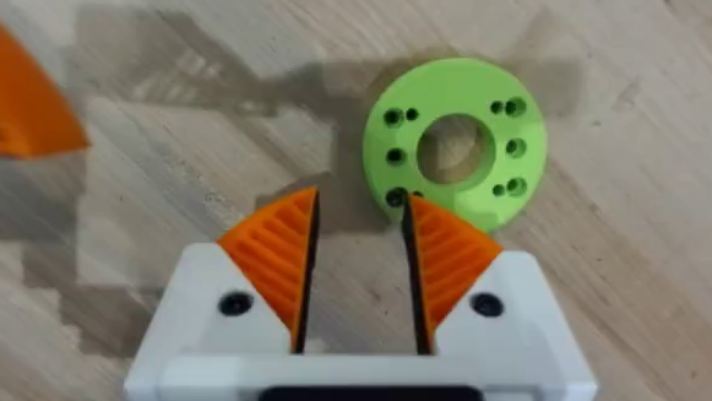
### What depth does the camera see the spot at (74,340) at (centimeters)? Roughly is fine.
24 centimeters.

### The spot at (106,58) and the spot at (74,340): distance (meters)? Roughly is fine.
0.15 meters.

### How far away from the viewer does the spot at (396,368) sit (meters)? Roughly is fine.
0.11 meters.

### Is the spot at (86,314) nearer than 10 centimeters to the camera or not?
No.

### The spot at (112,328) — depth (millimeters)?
241 millimeters.

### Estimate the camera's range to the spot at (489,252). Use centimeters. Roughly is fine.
16 centimeters.

